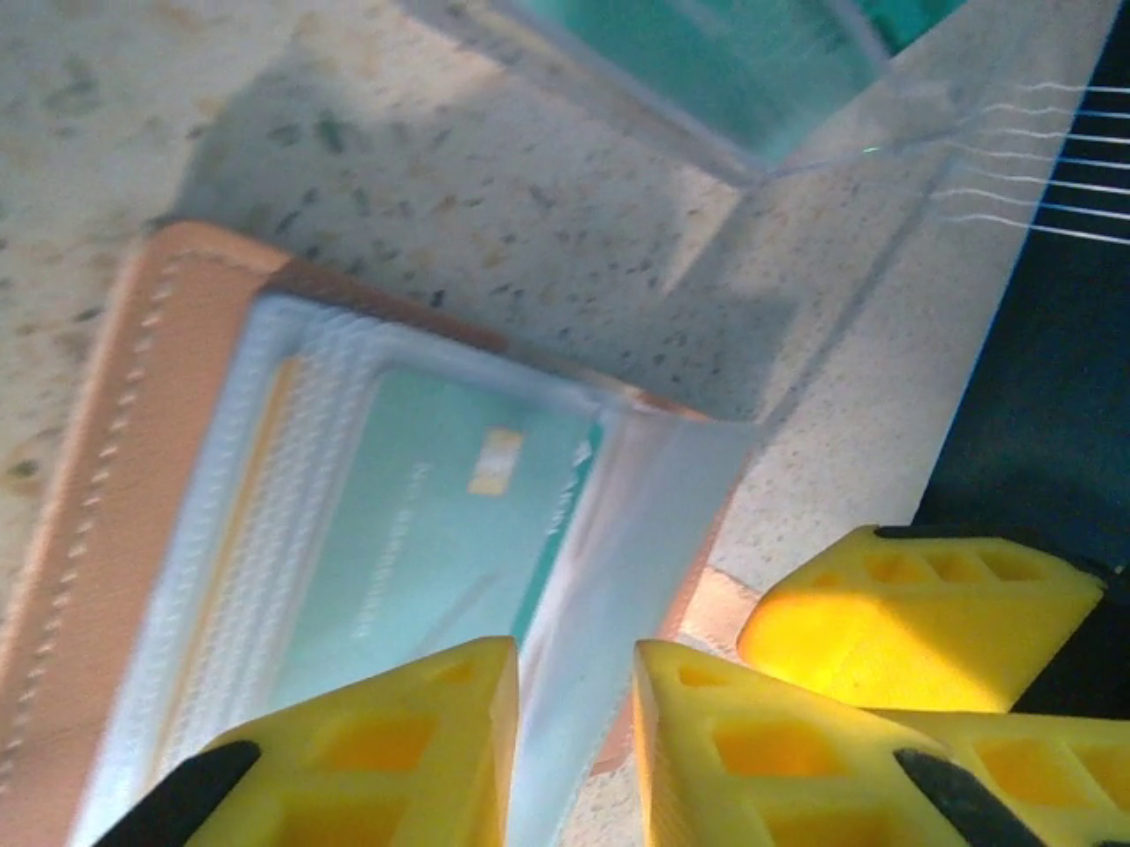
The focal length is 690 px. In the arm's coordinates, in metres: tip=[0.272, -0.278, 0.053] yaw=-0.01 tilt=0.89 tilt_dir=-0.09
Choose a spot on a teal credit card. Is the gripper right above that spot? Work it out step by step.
Teal credit card: pixel (465, 484)
Going straight down, the gripper lands at: (393, 552)
Error right in the picture ~ 0.017 m
Error up in the picture ~ 0.004 m
Picture right, in the arm's axes = (cos(yaw), sin(yaw)) = (cos(-0.01), sin(-0.01)) = (1.000, -0.010)
Picture up, in the arm's axes = (-sin(yaw), cos(yaw)) = (0.010, 1.000)
Move = error right * picture right + error up * picture up = 0.017 * (1.000, -0.010) + 0.004 * (0.010, 1.000) = (0.017, 0.004) m
New position = tip + move = (0.272, -0.278) + (0.017, 0.004) = (0.289, -0.274) m
Length of the move = sqrt(0.017**2 + 0.004**2) = 0.017 m
Lined up (within 0.02 m)? 0.017 < 0.02, so yes
